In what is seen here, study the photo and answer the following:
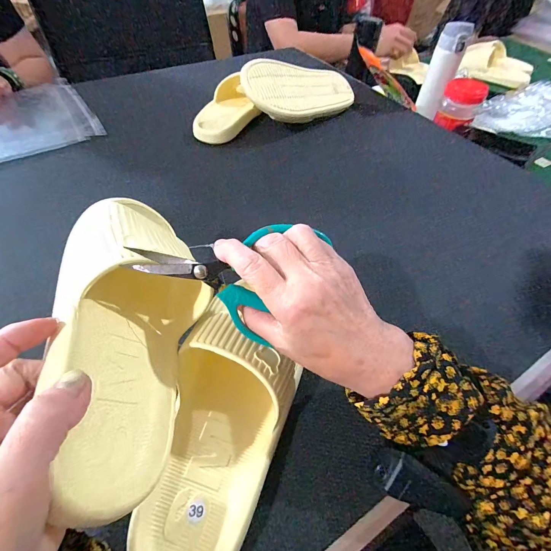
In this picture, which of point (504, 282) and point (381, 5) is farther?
point (381, 5)

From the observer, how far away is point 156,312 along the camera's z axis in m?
0.26

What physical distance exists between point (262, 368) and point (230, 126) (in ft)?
1.57

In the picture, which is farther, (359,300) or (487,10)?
(487,10)

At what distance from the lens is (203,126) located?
1.837 feet

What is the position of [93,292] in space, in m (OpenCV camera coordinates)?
(-0.134, 0.013, 0.223)

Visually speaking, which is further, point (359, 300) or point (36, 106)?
point (36, 106)

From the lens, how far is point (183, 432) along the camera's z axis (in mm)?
248

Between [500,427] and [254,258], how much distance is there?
21.3 centimetres

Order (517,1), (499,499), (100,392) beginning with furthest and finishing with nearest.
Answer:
(517,1) → (499,499) → (100,392)

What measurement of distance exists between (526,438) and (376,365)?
0.12 metres

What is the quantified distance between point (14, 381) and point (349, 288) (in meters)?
0.22

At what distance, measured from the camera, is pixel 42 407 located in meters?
0.14

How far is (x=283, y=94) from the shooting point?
54.7 cm

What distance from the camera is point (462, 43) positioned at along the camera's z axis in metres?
0.67

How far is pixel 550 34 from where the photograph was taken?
4.552ft

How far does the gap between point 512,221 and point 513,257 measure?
0.06m

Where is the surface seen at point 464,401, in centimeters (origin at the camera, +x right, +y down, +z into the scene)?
(12.3, 8.2, 19.7)

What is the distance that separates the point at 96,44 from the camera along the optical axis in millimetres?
940

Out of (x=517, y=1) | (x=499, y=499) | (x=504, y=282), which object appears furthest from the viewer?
(x=517, y=1)

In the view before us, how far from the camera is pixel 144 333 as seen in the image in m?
0.24

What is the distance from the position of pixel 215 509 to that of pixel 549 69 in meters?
1.77

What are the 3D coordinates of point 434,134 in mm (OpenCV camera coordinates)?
(315, -279, 597)
